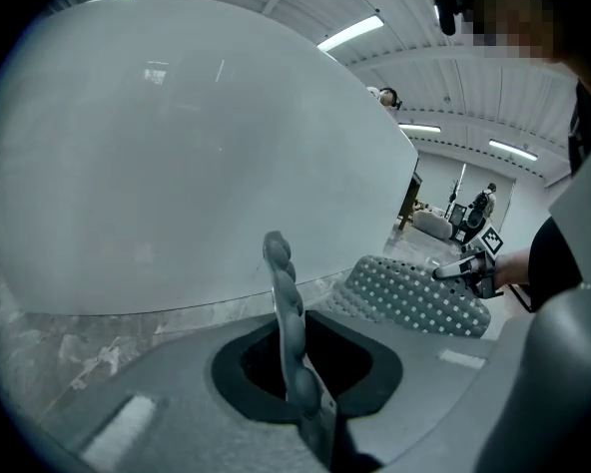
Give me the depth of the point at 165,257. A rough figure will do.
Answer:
21 cm
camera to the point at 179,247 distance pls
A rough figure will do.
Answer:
22 cm
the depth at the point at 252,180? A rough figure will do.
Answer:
24 cm
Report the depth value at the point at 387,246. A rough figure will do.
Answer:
99 cm
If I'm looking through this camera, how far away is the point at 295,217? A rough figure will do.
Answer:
33 cm
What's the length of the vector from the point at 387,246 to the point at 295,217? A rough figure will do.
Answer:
95 cm
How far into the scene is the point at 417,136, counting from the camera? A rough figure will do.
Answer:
387 cm
